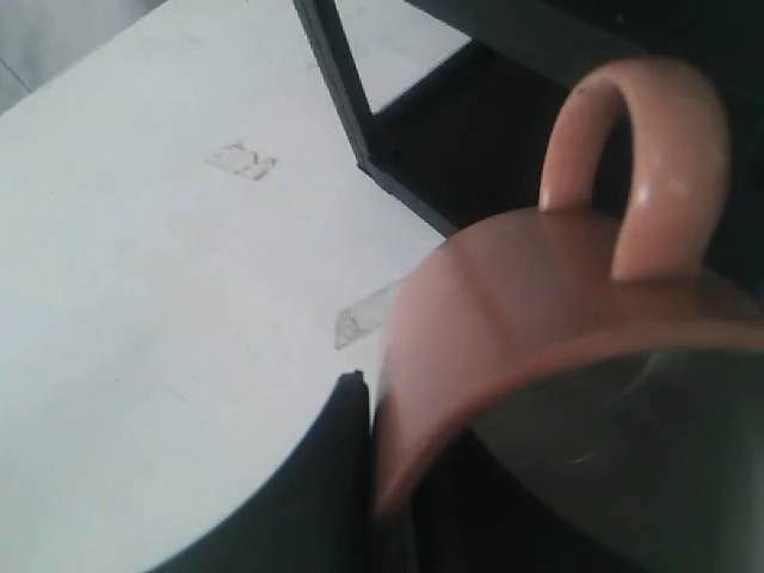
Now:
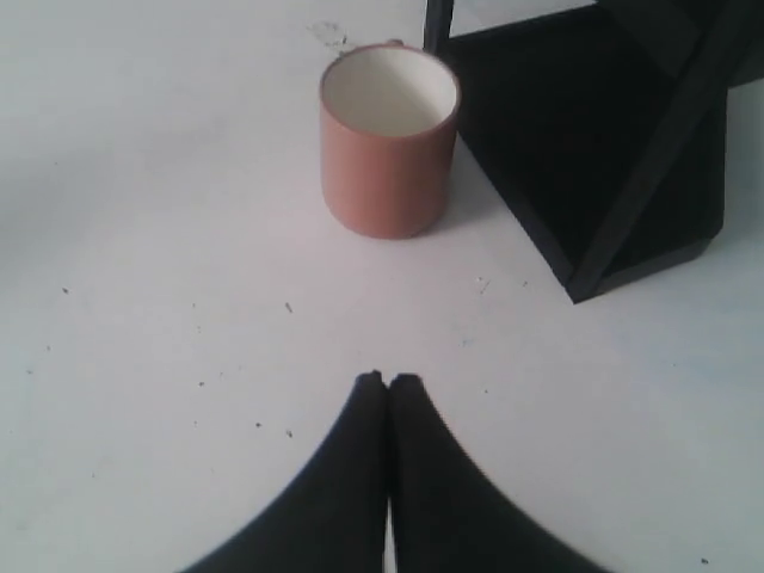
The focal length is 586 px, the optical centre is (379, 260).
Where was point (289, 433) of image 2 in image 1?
out of view
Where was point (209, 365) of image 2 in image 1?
out of view
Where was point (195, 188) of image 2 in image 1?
[127, 451]
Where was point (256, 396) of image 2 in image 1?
out of view
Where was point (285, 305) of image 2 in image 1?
out of view
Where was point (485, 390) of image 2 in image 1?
out of view
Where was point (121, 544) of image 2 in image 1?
out of view
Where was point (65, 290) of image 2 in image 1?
out of view
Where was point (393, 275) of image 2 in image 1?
hidden
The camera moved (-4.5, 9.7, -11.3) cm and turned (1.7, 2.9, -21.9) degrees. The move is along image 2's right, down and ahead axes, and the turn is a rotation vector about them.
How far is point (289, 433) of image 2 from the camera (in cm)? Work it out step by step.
Match in image 1: out of view, so can't triangulate
Estimated depth ≈ 31.0 cm
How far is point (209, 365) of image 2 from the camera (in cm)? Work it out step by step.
Match in image 1: out of view, so can't triangulate
Estimated depth ≈ 32.9 cm
